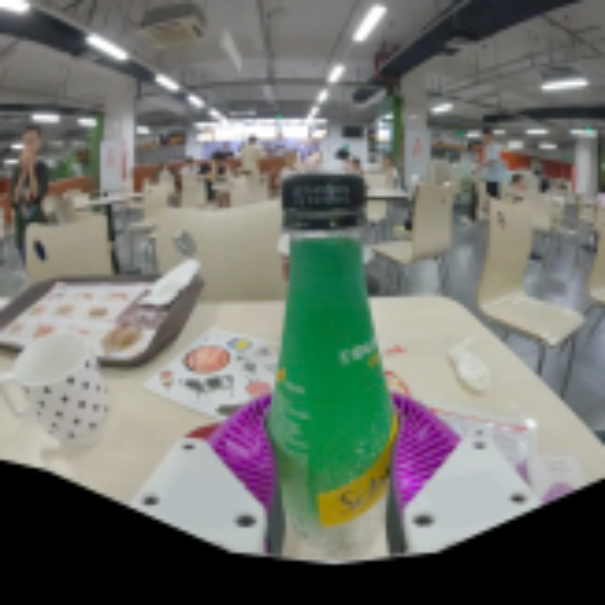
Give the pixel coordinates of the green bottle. (328, 358)
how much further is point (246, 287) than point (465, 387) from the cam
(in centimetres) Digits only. 42.1
